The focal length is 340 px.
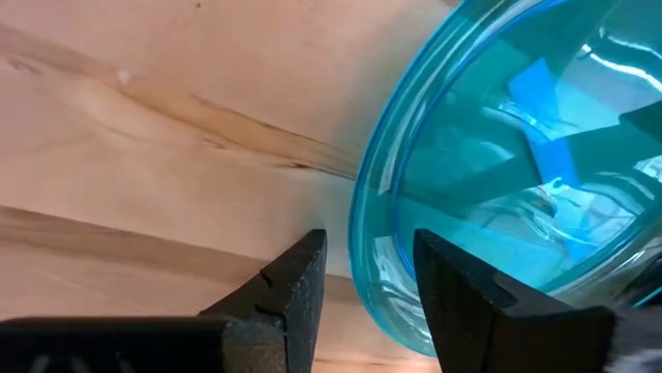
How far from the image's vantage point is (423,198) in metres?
0.126

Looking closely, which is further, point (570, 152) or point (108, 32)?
point (570, 152)

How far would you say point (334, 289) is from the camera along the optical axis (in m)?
0.145

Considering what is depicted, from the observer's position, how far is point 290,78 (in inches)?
3.82

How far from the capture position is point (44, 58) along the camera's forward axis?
0.081m

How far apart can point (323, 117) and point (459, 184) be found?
58 mm

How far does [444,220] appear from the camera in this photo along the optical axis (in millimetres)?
132

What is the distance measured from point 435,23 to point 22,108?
0.373 feet

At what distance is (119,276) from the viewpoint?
11.6 centimetres

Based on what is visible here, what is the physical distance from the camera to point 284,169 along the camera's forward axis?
11.1 centimetres

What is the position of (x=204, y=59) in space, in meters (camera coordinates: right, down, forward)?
(-0.036, -0.034, 0.089)

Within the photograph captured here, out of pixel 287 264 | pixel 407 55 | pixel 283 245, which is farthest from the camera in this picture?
pixel 283 245

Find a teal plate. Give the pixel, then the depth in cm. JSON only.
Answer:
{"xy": [518, 177], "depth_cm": 13.0}

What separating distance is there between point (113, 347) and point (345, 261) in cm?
10.6

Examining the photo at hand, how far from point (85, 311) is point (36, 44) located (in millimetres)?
91

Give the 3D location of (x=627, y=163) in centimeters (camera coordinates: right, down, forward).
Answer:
(12.1, -1.0, 14.0)

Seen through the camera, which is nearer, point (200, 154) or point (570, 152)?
point (200, 154)

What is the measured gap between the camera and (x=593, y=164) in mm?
136
